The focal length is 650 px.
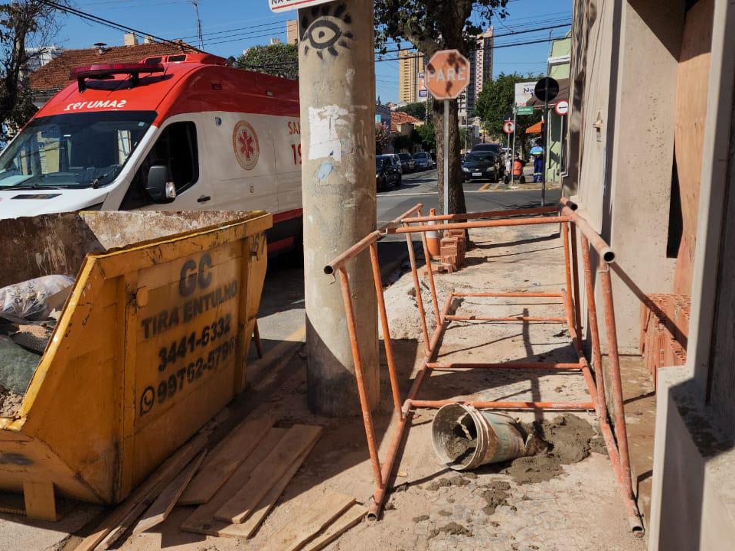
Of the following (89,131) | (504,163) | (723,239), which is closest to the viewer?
(723,239)

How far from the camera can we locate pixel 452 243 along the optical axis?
34.0 feet

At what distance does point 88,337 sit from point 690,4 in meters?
4.77

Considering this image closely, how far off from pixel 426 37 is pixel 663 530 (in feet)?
37.3

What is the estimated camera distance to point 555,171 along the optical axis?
29.8 m

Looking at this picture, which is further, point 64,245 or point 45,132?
point 45,132

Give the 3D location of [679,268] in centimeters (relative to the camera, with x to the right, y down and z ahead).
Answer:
(237, -5, 513)

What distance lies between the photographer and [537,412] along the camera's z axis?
15.3ft

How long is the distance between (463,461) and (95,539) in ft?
7.02

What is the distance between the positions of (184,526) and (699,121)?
13.0 feet

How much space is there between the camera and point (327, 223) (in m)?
4.69

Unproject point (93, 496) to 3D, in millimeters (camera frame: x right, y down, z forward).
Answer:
(-1497, 1208, 3493)

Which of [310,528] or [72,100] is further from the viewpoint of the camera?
[72,100]

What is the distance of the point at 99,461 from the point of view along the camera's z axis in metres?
3.41

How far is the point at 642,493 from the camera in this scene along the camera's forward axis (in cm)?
349

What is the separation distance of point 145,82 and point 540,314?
18.6 feet

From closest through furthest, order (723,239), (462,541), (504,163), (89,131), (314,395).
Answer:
(723,239) < (462,541) < (314,395) < (89,131) < (504,163)

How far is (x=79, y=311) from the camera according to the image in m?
3.04

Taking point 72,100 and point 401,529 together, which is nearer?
point 401,529

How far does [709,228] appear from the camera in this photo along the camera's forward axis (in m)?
2.29

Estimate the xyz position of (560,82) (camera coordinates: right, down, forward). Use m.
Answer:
(7.90, -7.94, 27.41)

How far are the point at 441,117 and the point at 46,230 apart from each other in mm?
9042

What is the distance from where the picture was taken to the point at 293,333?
290 inches
